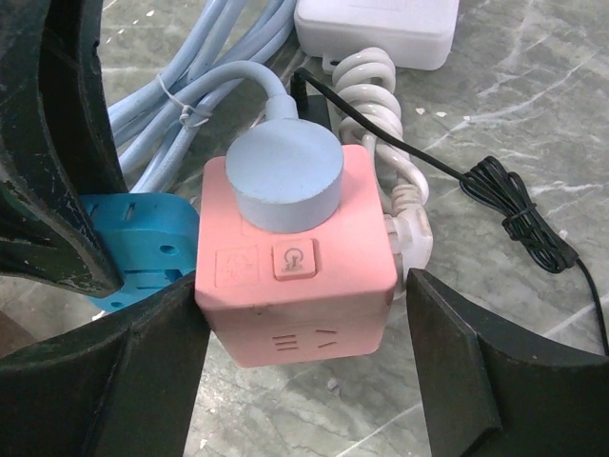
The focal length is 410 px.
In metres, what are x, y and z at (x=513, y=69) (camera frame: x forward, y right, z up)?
(0.209, 0.110, 0.084)

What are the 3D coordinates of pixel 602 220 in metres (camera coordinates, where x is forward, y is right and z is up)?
(0.188, 0.143, 0.004)

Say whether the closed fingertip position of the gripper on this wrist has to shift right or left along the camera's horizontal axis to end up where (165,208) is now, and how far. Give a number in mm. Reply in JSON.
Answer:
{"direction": "left", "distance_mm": 50}

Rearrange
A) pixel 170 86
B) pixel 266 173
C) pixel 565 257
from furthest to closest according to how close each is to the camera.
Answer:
pixel 170 86 > pixel 565 257 > pixel 266 173

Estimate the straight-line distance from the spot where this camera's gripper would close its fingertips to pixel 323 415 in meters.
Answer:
0.08

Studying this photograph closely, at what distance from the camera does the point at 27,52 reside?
0.256 ft

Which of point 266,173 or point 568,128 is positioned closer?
point 266,173

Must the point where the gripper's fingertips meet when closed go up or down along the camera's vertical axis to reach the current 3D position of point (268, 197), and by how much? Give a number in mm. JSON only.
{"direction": "up", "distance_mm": 27}

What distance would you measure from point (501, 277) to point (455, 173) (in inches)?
2.16

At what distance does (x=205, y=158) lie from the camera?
0.23 metres

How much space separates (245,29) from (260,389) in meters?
0.20

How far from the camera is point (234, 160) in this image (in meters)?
0.12

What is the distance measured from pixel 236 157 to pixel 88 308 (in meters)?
0.15

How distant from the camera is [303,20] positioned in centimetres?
20.9

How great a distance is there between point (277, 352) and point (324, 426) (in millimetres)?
68

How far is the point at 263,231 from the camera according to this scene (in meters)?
0.13

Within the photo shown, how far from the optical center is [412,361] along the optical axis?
19.1 centimetres

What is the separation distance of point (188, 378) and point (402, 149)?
0.13 m

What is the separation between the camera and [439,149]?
0.21 metres

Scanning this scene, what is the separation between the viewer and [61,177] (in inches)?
4.32

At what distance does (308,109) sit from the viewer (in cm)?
16.8

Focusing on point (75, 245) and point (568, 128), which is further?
point (568, 128)

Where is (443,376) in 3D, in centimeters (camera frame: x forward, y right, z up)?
(9.5, 3.3, -3.5)

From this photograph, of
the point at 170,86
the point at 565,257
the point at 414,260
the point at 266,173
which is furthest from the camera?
the point at 170,86

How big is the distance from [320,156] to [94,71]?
69 millimetres

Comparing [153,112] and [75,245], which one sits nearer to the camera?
[75,245]

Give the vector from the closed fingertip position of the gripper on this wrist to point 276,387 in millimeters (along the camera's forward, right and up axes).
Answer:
(50, -17, -59)
